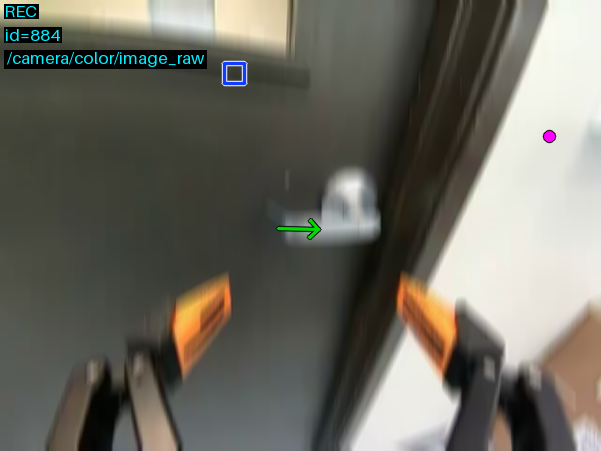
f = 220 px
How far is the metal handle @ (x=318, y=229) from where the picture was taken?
0.262 m
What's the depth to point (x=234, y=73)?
0.226 m
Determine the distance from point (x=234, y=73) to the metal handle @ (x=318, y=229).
0.184 m
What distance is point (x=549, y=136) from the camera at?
0.270 m
